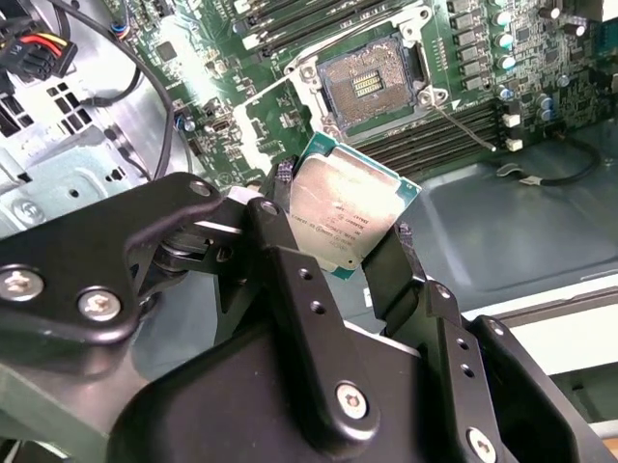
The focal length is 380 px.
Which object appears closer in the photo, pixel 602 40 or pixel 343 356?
pixel 343 356

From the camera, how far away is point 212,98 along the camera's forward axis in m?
0.28

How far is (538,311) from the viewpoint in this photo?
0.617 ft

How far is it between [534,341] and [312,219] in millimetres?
142

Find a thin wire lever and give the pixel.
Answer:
[466, 129]

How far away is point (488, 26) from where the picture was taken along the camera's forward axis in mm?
249

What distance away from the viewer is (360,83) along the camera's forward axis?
10.56 inches

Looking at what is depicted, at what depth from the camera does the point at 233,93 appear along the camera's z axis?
27.7 cm

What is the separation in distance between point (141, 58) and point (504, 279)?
27.5cm

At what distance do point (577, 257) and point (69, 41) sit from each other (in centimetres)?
32.3

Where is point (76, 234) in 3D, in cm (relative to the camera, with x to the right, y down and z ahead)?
(-4.4, 0.1, 7.3)

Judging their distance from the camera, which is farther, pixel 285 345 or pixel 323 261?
pixel 323 261

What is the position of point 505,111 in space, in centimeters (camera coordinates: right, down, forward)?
(13.9, -8.2, 26.6)

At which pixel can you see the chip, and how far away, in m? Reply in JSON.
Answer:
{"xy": [351, 207], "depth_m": 0.147}

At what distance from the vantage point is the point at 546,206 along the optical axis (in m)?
0.25

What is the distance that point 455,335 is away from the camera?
0.10m

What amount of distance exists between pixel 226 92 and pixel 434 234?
179mm

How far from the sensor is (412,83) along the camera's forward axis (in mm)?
268

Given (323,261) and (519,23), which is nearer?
(323,261)
